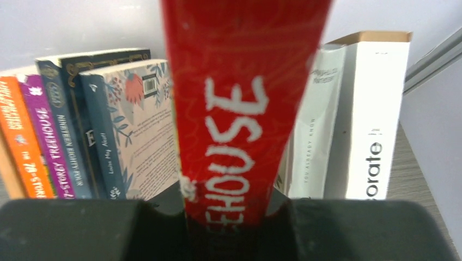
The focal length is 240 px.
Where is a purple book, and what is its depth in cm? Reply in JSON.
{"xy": [29, 80], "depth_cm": 17.7}
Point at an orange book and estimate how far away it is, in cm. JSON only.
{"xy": [14, 119], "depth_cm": 18.7}
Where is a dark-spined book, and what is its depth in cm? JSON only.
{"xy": [60, 67], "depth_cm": 16.9}
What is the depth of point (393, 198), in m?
0.434
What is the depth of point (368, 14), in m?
0.320
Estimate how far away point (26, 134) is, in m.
0.193
